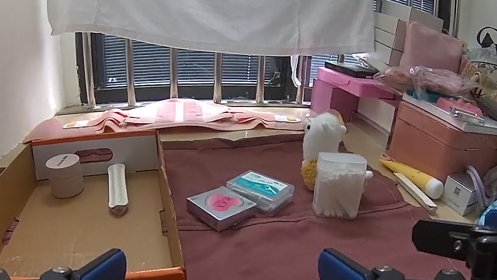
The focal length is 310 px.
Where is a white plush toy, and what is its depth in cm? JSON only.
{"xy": [322, 134], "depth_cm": 42.3}
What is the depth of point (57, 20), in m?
0.658
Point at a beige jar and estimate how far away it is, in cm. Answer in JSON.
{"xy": [64, 175], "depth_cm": 40.8}
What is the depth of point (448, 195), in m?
0.425
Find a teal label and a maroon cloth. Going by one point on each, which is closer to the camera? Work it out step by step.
Teal label: at (261, 189), depth ≈ 41.9 cm
Maroon cloth: at (265, 248), depth ≈ 34.0 cm
Comparison: 34.0 < 41.9
Answer: maroon cloth
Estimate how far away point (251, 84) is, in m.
1.005
